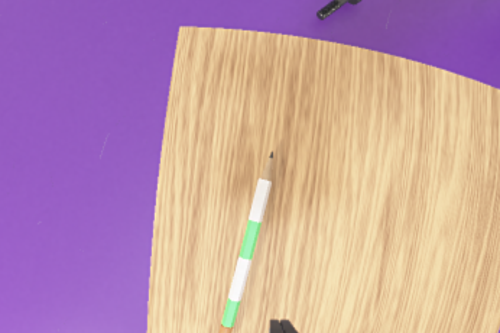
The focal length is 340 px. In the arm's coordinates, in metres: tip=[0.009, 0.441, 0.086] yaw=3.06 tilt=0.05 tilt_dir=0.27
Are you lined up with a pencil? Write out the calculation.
Pencil: at (246, 252)
Spot straight below the gripper: (266, 264)
Offset right in the picture ~ -0.015 m
Offset up in the picture ~ 0.011 m
Picture right, in the arm's axes = (cos(yaw), sin(yaw)) = (cos(3.06), sin(3.06)) = (-0.997, 0.082)
Picture up, in the arm's axes = (-sin(yaw), cos(yaw)) = (-0.082, -0.997)
Move = offset right * picture right + offset up * picture up = -0.015 * (-0.997, 0.082) + 0.011 * (-0.082, -0.997) = (0.014, -0.012) m
New position = tip + move = (0.009, 0.441) + (0.014, -0.012) = (0.023, 0.429) m
Length of the move = sqrt(0.014**2 + (-0.012)**2) = 0.018 m
Lined up (within 0.02 m)? 0.018 < 0.02, so yes
